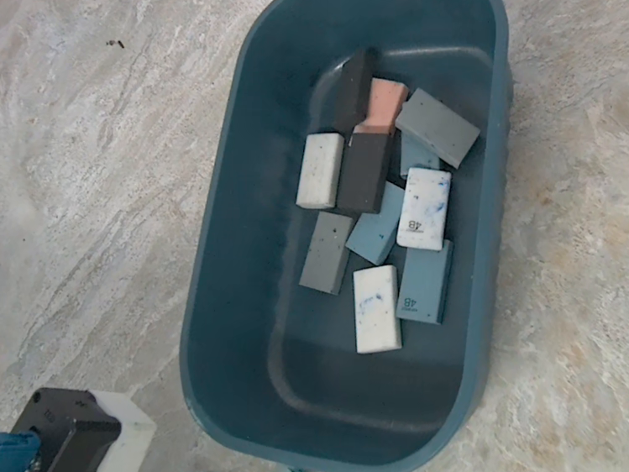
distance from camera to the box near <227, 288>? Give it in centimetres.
33.8
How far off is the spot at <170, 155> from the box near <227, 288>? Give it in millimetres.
159
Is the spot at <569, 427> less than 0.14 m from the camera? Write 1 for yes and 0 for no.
0
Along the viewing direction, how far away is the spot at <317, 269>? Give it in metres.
0.350
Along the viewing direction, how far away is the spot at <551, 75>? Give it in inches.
12.1
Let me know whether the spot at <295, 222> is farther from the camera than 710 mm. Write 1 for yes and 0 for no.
0
